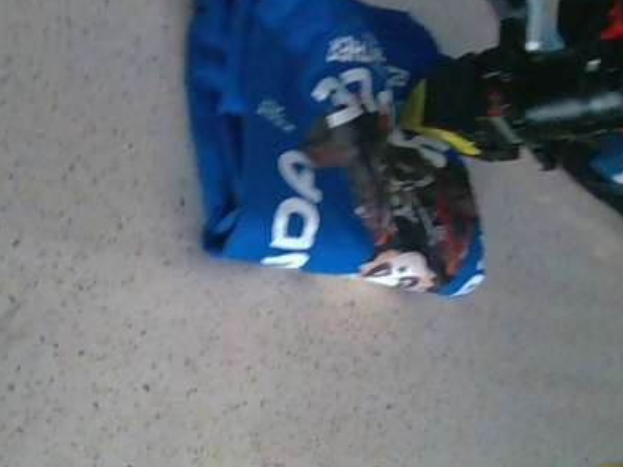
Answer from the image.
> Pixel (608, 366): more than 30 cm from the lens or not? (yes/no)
Yes
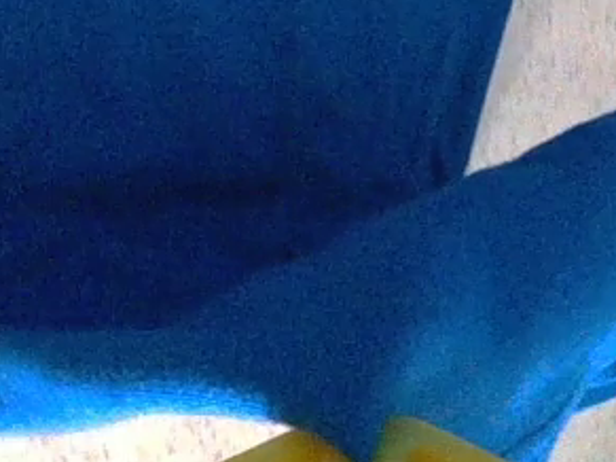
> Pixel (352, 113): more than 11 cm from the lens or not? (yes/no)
Yes
